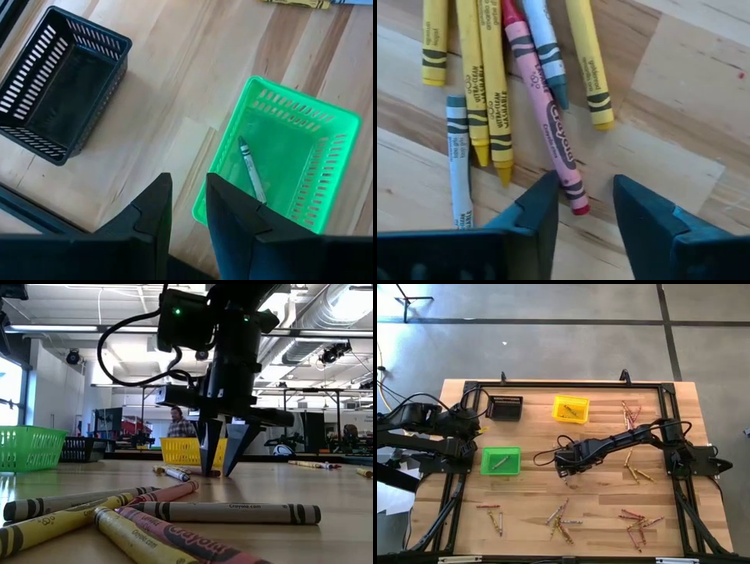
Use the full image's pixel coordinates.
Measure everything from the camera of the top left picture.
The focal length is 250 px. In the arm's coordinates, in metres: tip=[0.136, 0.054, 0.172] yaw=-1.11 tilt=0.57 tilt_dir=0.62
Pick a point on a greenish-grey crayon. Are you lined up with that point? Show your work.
Greenish-grey crayon: at (252, 171)
Going straight down, the gripper lands at: (194, 191)
Error right in the picture ≈ 0.065 m
Error up in the picture ≈ 0.021 m
Picture right, in the arm's axes = (cos(yaw), sin(yaw)) = (cos(-1.11), sin(-1.11)) = (0.445, -0.896)
Picture up, in the arm's axes = (-sin(yaw), cos(yaw)) = (0.896, 0.445)
Move = error right × picture right + error up × picture up = 0.065 × (0.445, -0.896) + 0.021 × (0.896, 0.445) = (0.048, -0.049) m
Goal = tip + move = (0.136, 0.054) + (0.048, -0.049) = (0.184, 0.005) m
Distance to move = √(0.048² + (-0.049)²) = 0.069 m
Lined up (within 0.02 m)? 0.069 ≥ 0.02, so no
